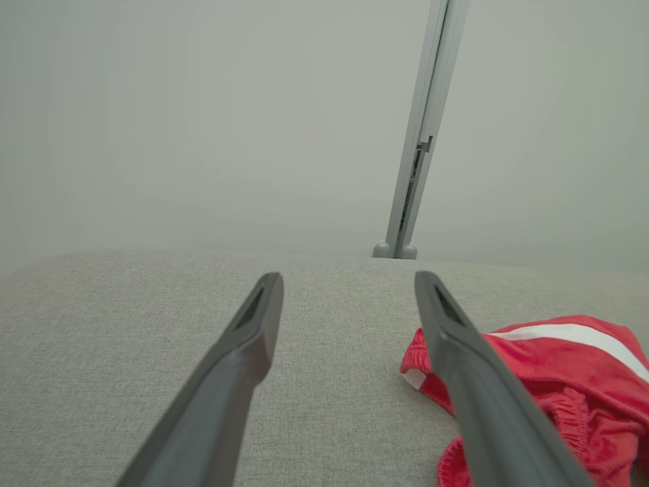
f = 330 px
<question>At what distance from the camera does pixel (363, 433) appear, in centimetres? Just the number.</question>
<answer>21.6</answer>
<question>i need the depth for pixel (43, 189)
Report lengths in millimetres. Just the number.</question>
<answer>741</answer>
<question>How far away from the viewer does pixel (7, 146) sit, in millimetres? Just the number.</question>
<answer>699</answer>
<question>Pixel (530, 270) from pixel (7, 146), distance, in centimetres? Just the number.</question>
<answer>101.0</answer>
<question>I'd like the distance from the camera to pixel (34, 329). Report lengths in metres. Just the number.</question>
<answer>0.298</answer>
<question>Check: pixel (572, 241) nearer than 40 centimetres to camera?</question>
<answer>no</answer>
